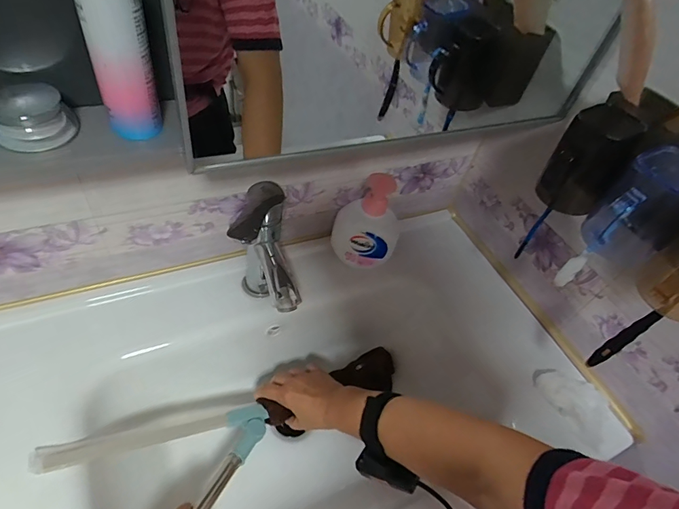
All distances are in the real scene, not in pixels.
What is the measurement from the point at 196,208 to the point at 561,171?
0.45 meters

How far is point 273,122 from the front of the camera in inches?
27.50

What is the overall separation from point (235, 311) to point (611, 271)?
574mm

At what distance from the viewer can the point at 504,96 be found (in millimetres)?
650

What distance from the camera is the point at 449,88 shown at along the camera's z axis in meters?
0.62

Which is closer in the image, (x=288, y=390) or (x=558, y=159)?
(x=558, y=159)

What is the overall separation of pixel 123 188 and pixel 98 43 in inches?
8.19

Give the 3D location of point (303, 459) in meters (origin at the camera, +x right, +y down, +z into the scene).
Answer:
(-0.054, 0.307, 0.616)

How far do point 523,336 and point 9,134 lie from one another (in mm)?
694

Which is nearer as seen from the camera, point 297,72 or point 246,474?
point 246,474

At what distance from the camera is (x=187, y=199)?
0.54m

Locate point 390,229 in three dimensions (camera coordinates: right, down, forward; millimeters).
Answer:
(79, -39, 646)

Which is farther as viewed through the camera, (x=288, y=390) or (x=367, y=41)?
(x=367, y=41)

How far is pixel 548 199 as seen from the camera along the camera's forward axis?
48.7 centimetres

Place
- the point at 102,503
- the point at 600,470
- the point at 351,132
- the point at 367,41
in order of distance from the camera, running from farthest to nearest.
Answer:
the point at 351,132
the point at 367,41
the point at 102,503
the point at 600,470

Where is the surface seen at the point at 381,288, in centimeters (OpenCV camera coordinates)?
(7.0, 5.7, 68.5)

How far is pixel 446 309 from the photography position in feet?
2.22

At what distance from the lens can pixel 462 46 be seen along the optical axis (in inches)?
22.41

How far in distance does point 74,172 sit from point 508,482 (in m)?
0.51

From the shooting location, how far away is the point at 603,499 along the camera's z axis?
0.26m

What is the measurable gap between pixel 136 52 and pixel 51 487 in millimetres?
437

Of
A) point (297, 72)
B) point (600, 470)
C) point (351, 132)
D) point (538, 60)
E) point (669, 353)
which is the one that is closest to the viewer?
point (600, 470)

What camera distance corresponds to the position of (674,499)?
0.24m
